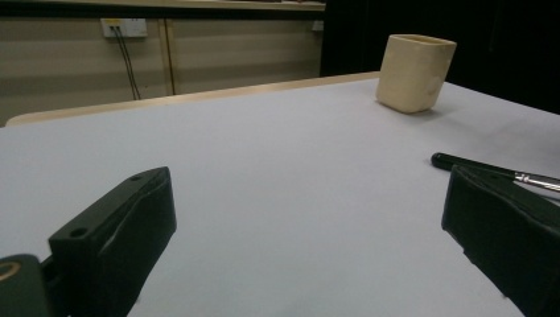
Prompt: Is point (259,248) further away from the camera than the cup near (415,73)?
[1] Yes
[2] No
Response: 2

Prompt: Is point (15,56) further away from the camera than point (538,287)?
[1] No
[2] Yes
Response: 2

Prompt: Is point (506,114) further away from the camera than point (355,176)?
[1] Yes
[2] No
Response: 1

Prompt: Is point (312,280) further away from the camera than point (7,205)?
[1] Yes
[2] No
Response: 2

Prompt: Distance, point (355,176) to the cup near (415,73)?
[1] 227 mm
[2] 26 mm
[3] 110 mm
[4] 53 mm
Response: 1

